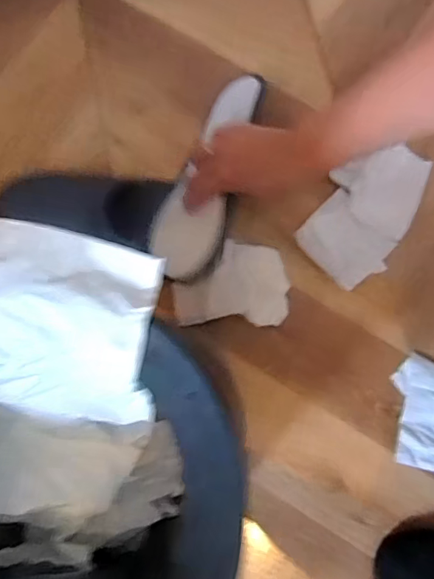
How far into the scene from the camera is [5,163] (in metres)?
0.637

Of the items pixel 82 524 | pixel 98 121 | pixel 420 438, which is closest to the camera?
pixel 82 524

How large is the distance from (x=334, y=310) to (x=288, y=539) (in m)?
0.270

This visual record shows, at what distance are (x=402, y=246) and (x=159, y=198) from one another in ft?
1.029

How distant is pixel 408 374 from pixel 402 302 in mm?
90

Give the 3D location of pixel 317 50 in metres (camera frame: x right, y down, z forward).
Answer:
(0.141, -0.332, 0.655)

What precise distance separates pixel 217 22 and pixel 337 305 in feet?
1.382

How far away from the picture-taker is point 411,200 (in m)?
0.587

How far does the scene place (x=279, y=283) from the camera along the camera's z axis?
0.579 metres

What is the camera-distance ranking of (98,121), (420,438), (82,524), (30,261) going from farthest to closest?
(98,121) > (420,438) > (82,524) > (30,261)

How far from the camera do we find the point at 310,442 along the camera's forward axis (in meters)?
0.554

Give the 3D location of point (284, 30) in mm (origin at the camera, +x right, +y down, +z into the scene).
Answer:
(95, -360, 657)

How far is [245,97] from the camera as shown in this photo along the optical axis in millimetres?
567

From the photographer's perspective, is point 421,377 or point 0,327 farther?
point 421,377

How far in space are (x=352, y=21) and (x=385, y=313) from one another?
0.421 meters

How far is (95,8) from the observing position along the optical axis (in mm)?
659

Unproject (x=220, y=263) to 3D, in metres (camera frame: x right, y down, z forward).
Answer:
(0.006, -0.032, 0.566)

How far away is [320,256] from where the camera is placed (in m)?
0.588

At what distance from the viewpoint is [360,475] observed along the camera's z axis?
55.1 centimetres

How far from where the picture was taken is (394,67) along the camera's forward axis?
36.3 cm

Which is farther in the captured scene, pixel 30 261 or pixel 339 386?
pixel 339 386

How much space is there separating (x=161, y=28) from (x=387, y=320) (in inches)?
19.51

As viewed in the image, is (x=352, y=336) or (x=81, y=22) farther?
(x=81, y=22)
